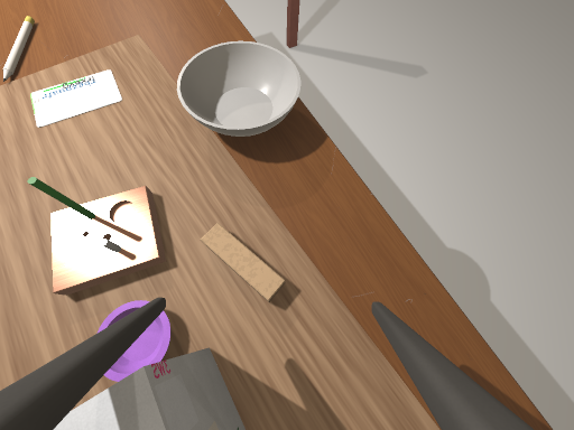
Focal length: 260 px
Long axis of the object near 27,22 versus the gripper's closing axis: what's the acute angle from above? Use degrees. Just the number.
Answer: 82
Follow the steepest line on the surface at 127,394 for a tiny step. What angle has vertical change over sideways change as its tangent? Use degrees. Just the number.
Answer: 0
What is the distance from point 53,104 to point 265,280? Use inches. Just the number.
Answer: 12
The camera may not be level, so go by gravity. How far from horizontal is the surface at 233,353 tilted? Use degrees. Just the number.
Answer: 0
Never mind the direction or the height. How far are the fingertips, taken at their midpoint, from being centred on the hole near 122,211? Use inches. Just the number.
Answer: 6
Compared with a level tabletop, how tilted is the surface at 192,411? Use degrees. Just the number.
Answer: 90
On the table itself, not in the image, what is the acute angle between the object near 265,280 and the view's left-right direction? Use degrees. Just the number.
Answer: 40
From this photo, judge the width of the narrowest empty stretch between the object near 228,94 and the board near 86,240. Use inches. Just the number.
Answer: 3
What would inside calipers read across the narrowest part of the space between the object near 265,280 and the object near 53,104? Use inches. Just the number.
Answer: 8
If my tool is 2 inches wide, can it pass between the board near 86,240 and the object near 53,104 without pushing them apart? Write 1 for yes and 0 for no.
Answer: 1
